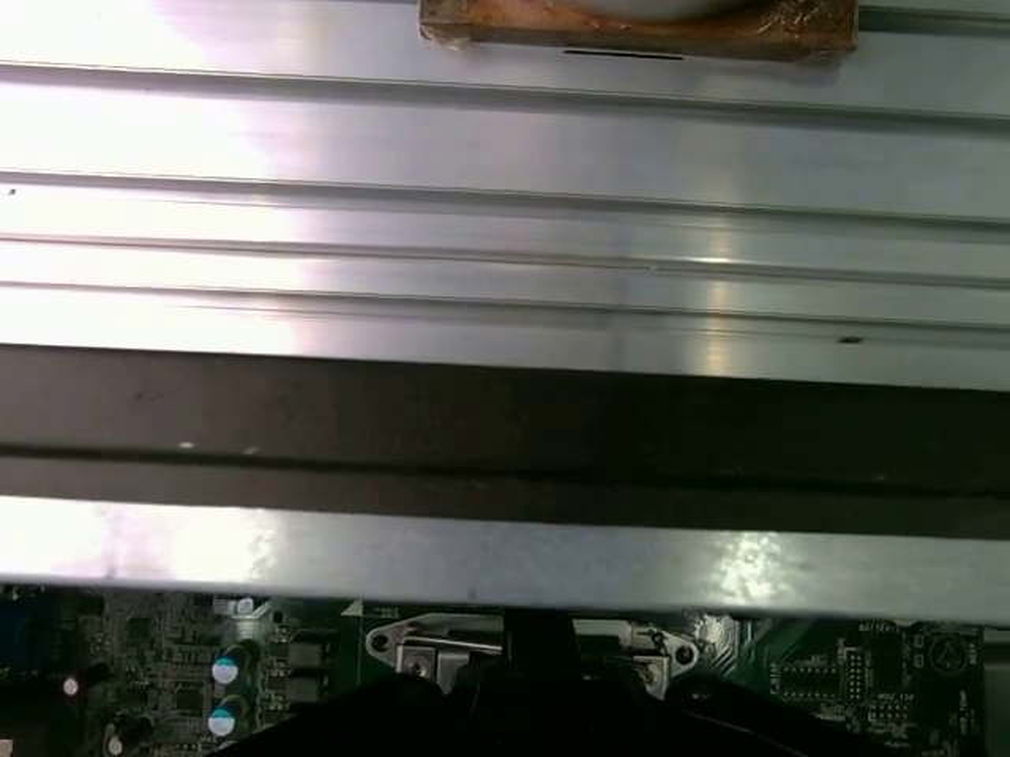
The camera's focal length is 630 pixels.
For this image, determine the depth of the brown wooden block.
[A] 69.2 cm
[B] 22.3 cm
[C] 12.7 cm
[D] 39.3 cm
[B]
